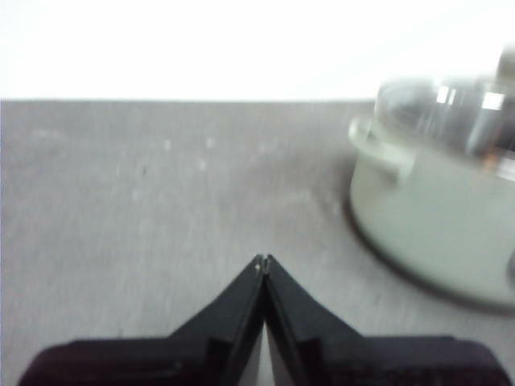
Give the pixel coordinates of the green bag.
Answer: Green bag not visible
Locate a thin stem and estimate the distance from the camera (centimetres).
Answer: No thin stem visible
